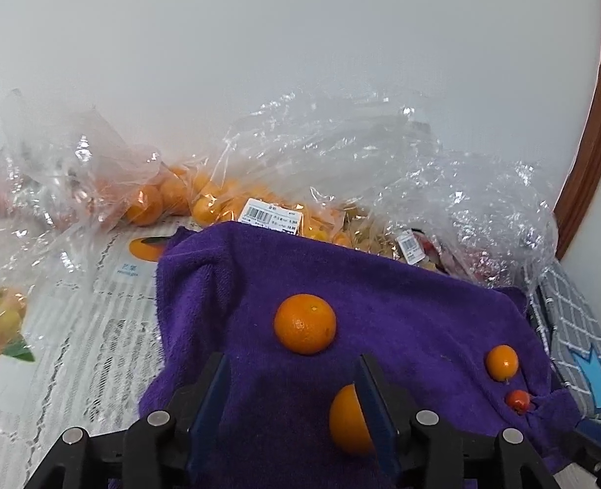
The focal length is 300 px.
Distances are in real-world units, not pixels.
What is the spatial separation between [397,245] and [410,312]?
0.079 m

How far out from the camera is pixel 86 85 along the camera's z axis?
27.4cm

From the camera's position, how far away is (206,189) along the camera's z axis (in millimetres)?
295

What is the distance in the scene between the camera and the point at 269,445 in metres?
0.128

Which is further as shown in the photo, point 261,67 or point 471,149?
point 471,149

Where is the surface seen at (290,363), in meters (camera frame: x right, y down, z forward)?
(-0.006, 0.074, 0.180)

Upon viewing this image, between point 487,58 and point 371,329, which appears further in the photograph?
point 487,58

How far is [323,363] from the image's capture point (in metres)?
0.187

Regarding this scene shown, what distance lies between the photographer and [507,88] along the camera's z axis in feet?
1.225

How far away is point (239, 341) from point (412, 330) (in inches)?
5.94

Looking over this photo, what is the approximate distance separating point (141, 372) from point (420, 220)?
0.319 metres

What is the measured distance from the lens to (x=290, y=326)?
0.589ft

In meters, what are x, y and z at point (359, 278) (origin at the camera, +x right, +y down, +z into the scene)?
(0.053, 0.030, 0.266)

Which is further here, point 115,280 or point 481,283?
point 481,283

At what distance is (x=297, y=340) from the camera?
17.9 cm

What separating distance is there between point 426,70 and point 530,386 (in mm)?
410

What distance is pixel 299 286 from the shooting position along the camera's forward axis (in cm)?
24.6

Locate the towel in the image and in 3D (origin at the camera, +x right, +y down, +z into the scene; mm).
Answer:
[396,315], at (87, 62, 257)
